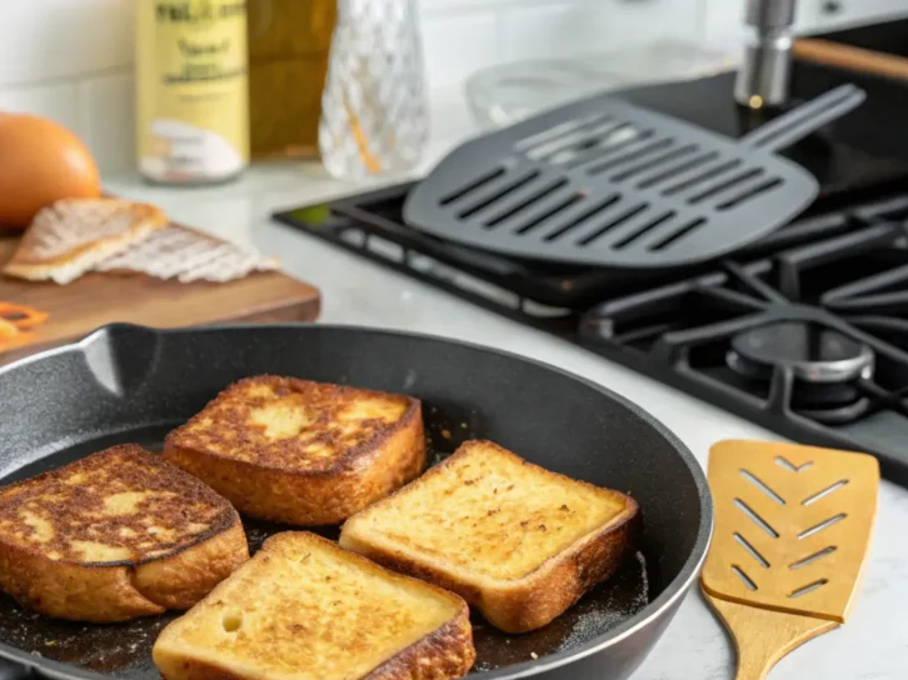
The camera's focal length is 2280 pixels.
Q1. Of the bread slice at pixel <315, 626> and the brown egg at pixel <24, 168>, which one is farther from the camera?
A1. brown egg

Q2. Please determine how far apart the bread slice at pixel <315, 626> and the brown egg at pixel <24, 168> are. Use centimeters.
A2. 44.1

